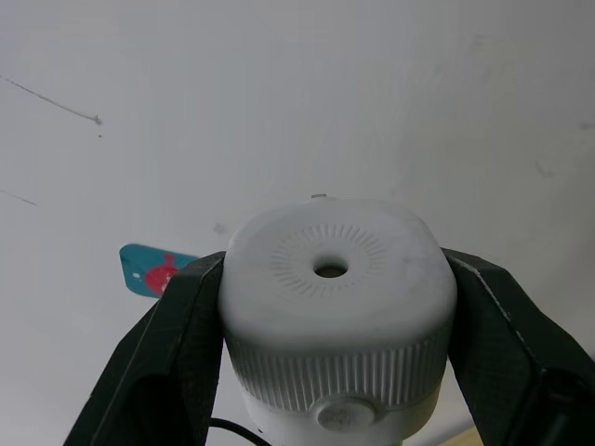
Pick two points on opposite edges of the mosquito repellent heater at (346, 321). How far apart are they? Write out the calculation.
Real span ≈ 4.8 cm
Edges: (223, 321), (452, 321)
Apparent span = 452 - 223 = 229 px
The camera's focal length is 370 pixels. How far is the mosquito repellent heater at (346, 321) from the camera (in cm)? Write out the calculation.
Depth = focal length × real span / apparent span = 370 × 4.8 / 229 = 7.8 cm
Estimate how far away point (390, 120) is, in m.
0.27
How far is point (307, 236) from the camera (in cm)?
9.5
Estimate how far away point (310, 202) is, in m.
0.11
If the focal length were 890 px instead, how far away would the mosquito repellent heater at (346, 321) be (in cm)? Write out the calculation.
Depth = focal length × real span / apparent span = 890 × 4.8 / 229 = 18.7 cm
